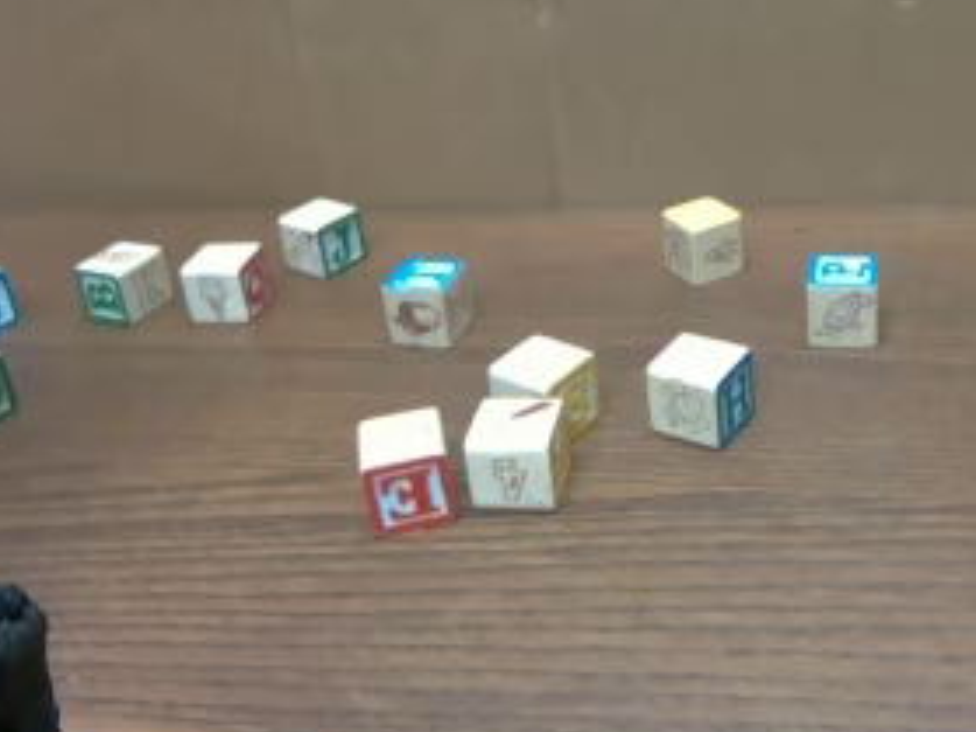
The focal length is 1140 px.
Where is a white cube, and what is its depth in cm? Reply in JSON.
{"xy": [704, 366], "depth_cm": 43.3}
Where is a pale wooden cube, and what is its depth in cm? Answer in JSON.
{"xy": [519, 446], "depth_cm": 39.6}
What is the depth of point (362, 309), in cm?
56.0
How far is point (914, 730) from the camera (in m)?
0.310
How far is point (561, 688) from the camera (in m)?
0.333
